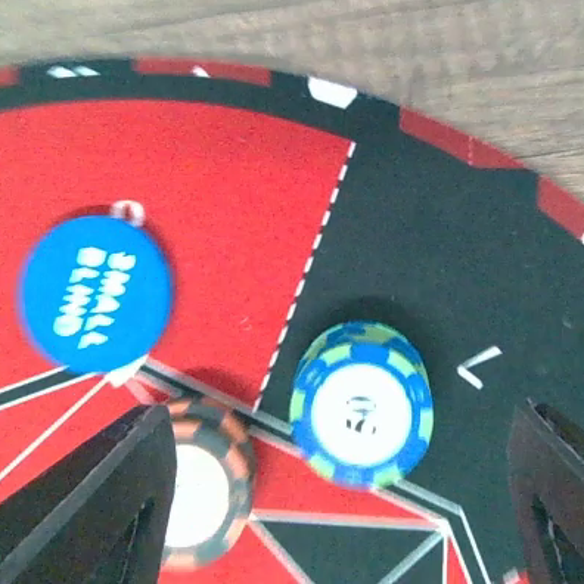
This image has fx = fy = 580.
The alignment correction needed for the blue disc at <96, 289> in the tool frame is 0.076 metres left and 0.021 metres down.
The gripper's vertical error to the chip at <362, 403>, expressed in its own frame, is 0.040 metres down.
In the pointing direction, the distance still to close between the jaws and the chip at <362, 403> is 0.053 metres.
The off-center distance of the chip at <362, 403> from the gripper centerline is 0.006 metres right.
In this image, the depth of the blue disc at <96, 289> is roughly 0.178 metres.
